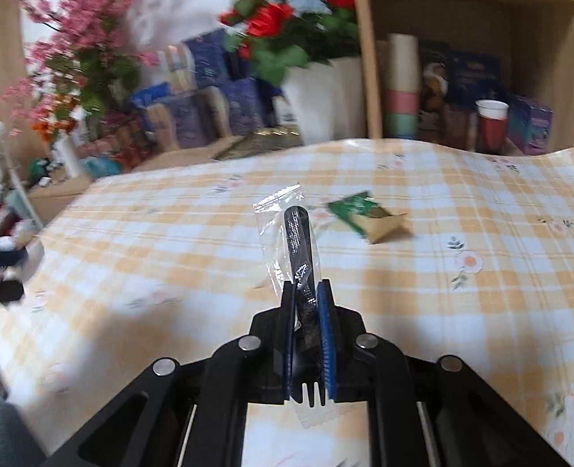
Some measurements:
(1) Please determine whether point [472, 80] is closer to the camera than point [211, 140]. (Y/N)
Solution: Y
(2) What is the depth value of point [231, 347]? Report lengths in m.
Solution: 0.078
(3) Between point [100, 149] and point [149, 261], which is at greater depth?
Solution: point [100, 149]
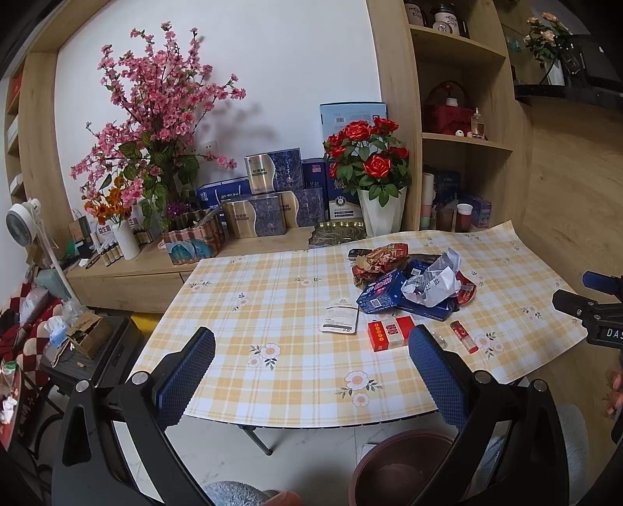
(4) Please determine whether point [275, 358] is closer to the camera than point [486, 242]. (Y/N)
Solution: Y
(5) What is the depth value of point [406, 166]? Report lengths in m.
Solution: 0.720
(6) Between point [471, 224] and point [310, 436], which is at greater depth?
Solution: point [471, 224]
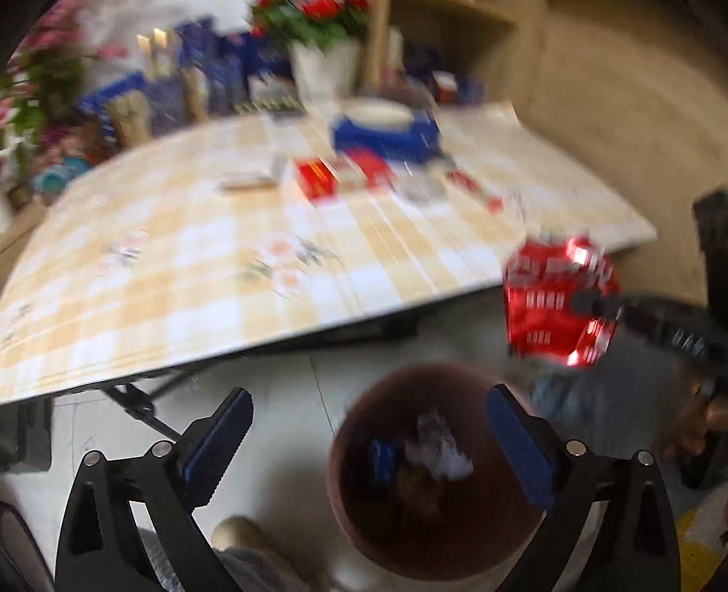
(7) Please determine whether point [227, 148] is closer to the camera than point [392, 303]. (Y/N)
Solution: N
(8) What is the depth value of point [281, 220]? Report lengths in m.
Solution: 0.248
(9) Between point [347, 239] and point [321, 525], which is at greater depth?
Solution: point [321, 525]
